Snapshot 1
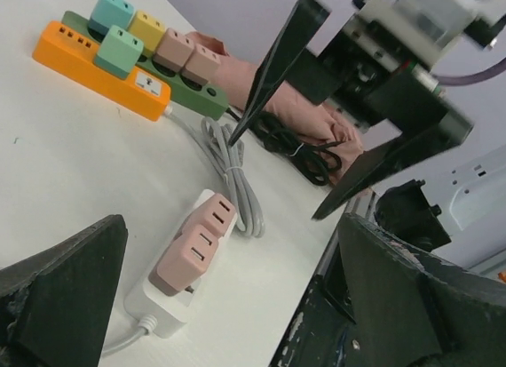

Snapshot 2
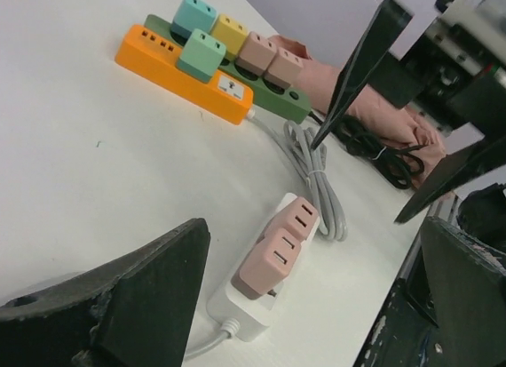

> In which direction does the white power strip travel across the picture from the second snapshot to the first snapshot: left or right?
Left
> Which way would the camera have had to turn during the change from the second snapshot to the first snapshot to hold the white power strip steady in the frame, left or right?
Left
